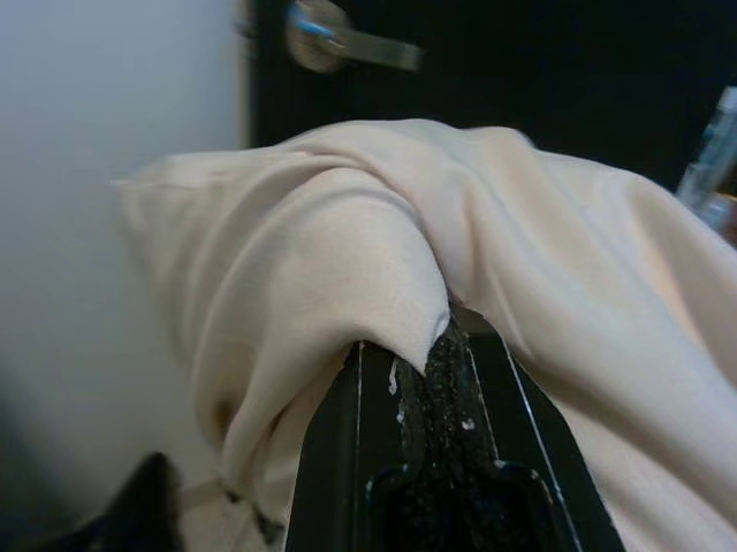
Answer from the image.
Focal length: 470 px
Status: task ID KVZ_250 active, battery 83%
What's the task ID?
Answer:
KVZ_250
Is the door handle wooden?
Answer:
No, it looks like metal.
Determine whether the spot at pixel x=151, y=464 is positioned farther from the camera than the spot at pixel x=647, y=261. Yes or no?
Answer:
Yes
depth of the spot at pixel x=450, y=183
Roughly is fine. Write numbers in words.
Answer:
Eleven centimetres
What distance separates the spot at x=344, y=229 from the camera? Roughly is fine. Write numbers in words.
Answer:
Nine centimetres
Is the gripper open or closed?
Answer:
Closed, pinching the fabric.
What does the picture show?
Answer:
A black gripper holds a draped cream-colored cloth in front of a dark door with a metallic handle, beside a pale wall.
